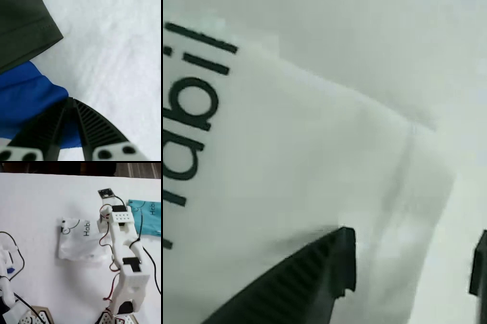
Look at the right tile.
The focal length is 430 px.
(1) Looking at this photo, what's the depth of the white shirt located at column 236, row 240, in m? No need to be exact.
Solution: 0.16 metres or so.
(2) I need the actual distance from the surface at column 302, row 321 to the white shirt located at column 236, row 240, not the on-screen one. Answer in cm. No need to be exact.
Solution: ~8 centimetres
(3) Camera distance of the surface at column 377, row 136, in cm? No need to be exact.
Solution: About 15 centimetres.
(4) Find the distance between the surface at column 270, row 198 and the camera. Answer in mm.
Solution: 160 millimetres.
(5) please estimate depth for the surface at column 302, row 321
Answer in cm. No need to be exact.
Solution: Roughly 9 centimetres from the viewpoint.
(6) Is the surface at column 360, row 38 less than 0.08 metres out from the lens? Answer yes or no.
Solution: No
